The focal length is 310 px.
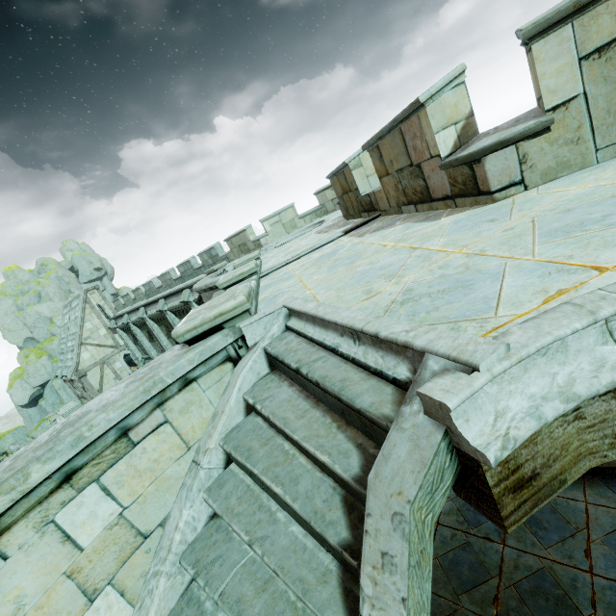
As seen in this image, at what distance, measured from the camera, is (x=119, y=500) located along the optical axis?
287 cm

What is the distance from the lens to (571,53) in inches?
111

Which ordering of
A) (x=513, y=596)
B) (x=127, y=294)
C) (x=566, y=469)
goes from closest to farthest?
(x=566, y=469)
(x=513, y=596)
(x=127, y=294)

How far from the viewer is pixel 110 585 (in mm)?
2707

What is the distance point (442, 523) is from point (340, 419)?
442 centimetres

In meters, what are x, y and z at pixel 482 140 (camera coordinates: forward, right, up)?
(3.53, 2.00, 1.92)

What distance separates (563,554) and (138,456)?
5.42 metres

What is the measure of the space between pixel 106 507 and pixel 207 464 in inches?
36.2

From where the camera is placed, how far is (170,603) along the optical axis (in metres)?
2.65

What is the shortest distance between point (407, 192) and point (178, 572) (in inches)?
227

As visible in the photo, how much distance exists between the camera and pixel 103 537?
9.00ft

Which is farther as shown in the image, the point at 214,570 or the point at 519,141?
the point at 519,141

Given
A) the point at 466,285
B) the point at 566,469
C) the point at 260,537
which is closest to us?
the point at 566,469

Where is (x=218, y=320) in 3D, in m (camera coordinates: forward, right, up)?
(3.38, -0.99, -0.13)

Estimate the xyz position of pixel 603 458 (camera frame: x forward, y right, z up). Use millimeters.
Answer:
(1317, 1266, -644)

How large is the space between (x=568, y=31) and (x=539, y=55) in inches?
9.1

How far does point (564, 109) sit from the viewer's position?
9.85ft

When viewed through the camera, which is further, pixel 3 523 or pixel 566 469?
pixel 3 523

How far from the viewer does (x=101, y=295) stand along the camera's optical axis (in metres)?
28.3

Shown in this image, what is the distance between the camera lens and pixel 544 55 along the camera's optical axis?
289cm

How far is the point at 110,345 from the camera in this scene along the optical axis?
2827 cm

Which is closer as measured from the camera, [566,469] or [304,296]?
[566,469]

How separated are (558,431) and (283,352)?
6.72 feet
